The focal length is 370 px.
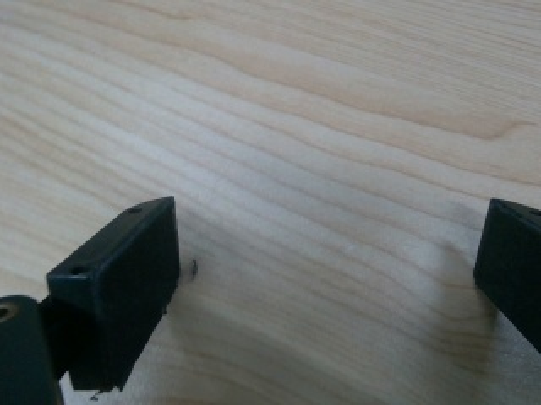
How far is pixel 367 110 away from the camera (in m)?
0.132

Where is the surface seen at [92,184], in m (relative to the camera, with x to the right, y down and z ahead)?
(-0.058, -0.006, 0.123)

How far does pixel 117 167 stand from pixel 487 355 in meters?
0.125

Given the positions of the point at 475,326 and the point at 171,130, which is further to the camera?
the point at 171,130

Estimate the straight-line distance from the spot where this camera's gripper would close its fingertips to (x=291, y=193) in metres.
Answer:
0.014

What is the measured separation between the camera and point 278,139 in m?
0.127

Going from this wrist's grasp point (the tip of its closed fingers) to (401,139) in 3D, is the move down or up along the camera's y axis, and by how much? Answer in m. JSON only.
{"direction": "up", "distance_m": 0.029}

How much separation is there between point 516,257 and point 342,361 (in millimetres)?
50

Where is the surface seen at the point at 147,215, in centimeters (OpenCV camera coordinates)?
(-2.7, 0.3, 8.2)

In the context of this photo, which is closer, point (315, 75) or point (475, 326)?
point (475, 326)

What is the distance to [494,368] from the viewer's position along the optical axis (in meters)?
0.095

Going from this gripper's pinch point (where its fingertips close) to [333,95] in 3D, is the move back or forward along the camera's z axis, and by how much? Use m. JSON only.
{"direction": "forward", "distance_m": 0.023}

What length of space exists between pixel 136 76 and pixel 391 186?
10.3cm

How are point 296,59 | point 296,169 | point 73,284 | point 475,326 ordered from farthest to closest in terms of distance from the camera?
1. point 296,59
2. point 296,169
3. point 475,326
4. point 73,284

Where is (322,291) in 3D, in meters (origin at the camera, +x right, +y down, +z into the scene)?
(0.015, 0.026, 0.105)

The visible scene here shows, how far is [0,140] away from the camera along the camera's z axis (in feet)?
0.435

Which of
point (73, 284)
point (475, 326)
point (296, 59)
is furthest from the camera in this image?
point (296, 59)

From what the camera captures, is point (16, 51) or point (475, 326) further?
point (16, 51)

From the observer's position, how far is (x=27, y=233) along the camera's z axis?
117mm

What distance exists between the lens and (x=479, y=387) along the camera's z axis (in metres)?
0.093

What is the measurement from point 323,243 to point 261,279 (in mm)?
21

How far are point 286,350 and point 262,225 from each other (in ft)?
0.121

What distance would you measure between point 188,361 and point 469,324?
78 mm

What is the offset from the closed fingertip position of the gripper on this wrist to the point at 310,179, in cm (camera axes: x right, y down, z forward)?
(-0.2, -1.4, 0.8)

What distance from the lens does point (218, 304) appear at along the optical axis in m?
0.105

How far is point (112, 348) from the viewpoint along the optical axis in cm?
6.7

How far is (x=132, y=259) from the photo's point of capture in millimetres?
73
